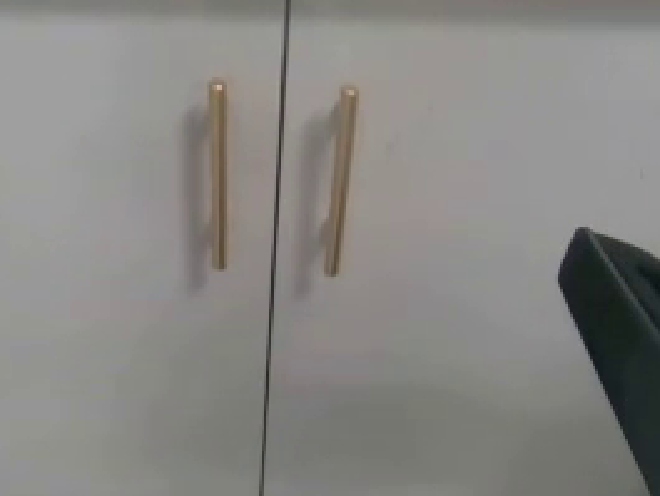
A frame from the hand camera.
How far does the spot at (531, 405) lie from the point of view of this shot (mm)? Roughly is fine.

Maybe 734 mm.

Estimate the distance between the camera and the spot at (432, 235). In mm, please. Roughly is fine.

That's 609 mm.

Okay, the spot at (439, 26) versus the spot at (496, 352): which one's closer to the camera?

Closer: the spot at (439, 26)

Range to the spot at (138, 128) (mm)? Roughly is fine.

Somewhere near 537 mm.

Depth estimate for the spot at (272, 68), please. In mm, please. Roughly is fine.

Its depth is about 517 mm.

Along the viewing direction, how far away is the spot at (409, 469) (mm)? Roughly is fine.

Roughly 791 mm.

